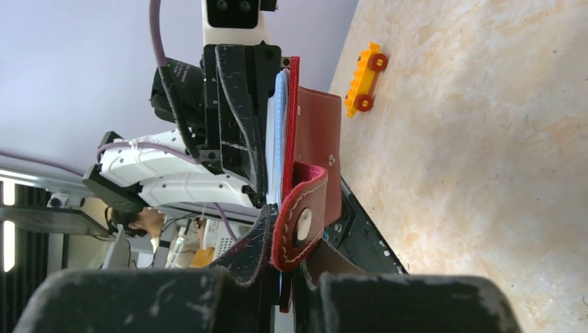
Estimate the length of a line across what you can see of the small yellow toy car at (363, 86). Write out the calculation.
Physical size ≈ 11.3 cm
Edges: (354, 114), (378, 45)
Size in the image = sqrt((378 - 354)^2 + (114 - 45)^2) = 73 px
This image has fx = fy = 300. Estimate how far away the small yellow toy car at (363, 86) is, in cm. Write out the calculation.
Distance = focal length * physical size / size in the image = 300 * 11.3 / 73 = 46.4 cm
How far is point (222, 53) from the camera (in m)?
0.227
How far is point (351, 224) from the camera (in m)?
0.451
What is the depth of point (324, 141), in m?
0.146
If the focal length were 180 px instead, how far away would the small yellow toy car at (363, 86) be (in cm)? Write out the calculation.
Distance = focal length * physical size / size in the image = 180 * 11.3 / 73 = 27.9 cm
